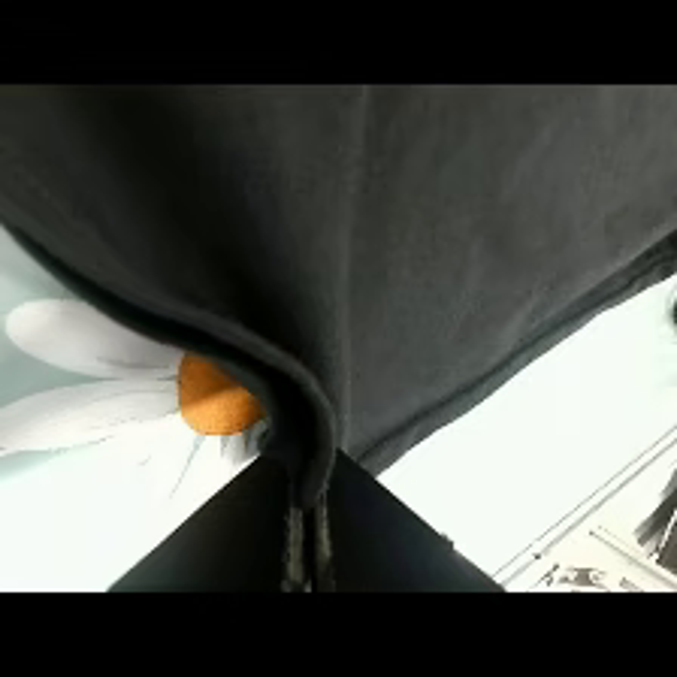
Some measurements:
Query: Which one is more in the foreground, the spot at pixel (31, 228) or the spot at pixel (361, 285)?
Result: the spot at pixel (31, 228)
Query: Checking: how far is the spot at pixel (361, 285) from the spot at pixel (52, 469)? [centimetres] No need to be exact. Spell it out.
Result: nine centimetres
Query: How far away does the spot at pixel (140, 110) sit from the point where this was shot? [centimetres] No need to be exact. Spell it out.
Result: twelve centimetres
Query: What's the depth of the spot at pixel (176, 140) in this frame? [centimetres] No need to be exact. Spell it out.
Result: thirteen centimetres
